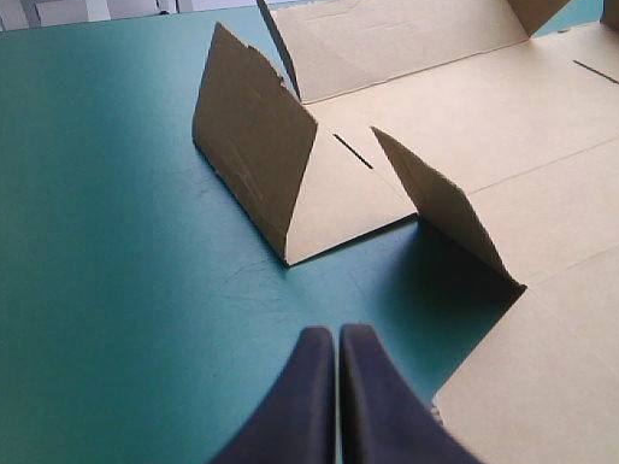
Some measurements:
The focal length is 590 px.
* **depth of the point at column 564, row 130:** 50 centimeters
* **depth of the point at column 432, row 177:** 35 centimeters
* **depth of the point at column 70, row 65:** 61 centimeters
* **depth of the point at column 216, row 82:** 45 centimeters
* **depth of the point at column 145, row 76:** 59 centimeters
* **depth of the point at column 553, row 216:** 41 centimeters
* **depth to the point at column 171, row 441:** 29 centimeters
